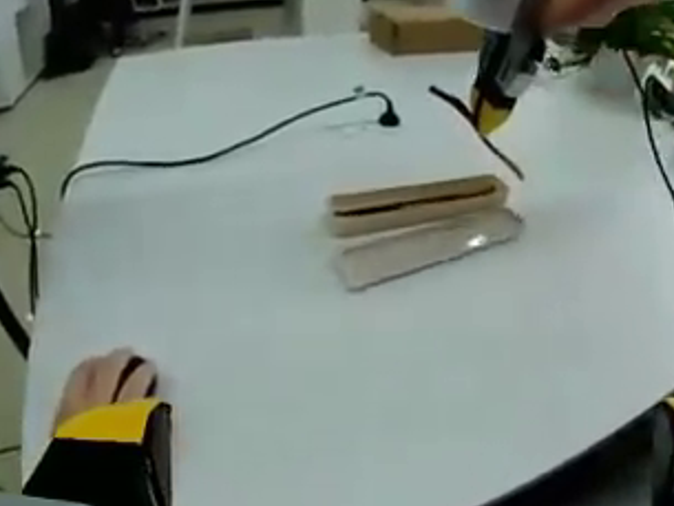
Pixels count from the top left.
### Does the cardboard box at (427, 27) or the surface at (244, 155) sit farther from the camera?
The cardboard box at (427, 27) is the more distant one.

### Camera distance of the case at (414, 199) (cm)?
Roughly 58.2 cm from the viewpoint.

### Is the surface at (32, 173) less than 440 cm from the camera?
Yep

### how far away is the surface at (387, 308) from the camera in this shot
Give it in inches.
Roughly 18.2 in.

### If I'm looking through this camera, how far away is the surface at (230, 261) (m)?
0.515 m or so.

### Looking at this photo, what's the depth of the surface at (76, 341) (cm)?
Estimated at 42.0 cm.

